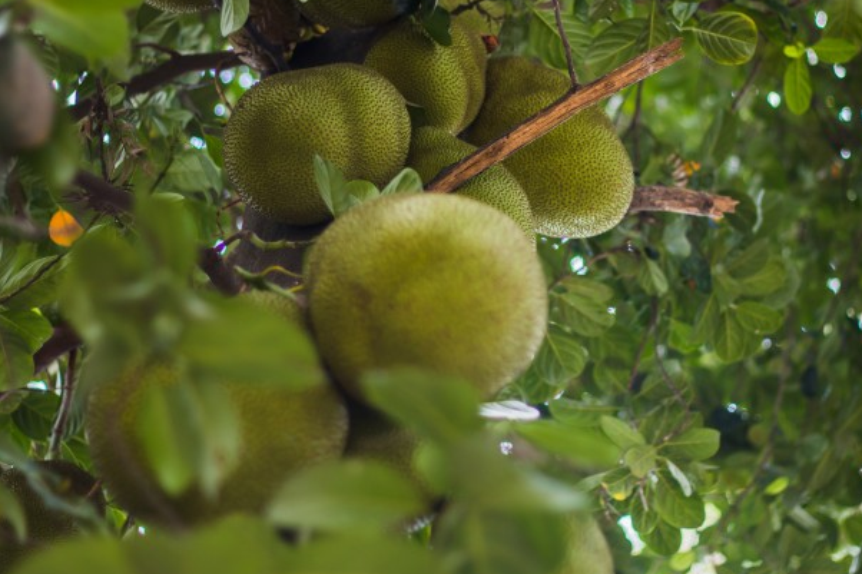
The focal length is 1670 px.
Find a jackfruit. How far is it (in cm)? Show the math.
Location: (261, 438)
Endpoints: (95, 461), (347, 412)
Span in the image = √((347 - 95)² + (461 - 412)²) = 257 px
Real span ≈ 25.8 cm
Distance = focal length × real span / span in the image = 1670 × 25.8 / 257 = 167.6 cm
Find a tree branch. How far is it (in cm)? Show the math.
Location: (556, 115)
Endpoints: (427, 189), (679, 43)
Span in the image = √((679 - 427)² + (189 - 43)²) = 291 px
Real span ≈ 39.8 cm
Distance = focal length × real span / span in the image = 1670 × 39.8 / 291 = 228.4 cm
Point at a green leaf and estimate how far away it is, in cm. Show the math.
Location: (345, 498)
Endpoints: (269, 504), (417, 494)
Span in the image = √((417 - 269)² + (504 - 494)²) = 148 px
Real span ≈ 11.9 cm
Distance = focal length × real span / span in the image = 1670 × 11.9 / 148 = 134.3 cm
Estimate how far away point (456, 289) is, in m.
1.72
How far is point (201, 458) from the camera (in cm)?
135.3
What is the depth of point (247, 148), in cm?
234.0
